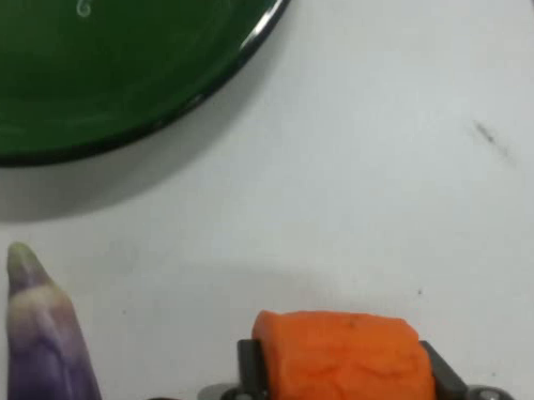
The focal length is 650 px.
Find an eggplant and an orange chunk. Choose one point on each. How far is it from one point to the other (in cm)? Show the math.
Eggplant: pixel (48, 385), depth ≈ 23.3 cm
Orange chunk: pixel (350, 389), depth ≈ 14.8 cm
Gap in the image plane ≈ 9.4 cm
Depth gap = 23.3 - 14.8 = 8.5 cm
Straight-line distance = √(gap in the image plane² + depth gap²) = √(9.4² + 8.5²) = 12.7 cm
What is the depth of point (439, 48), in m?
0.268
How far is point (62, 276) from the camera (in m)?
0.256
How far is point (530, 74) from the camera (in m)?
0.263
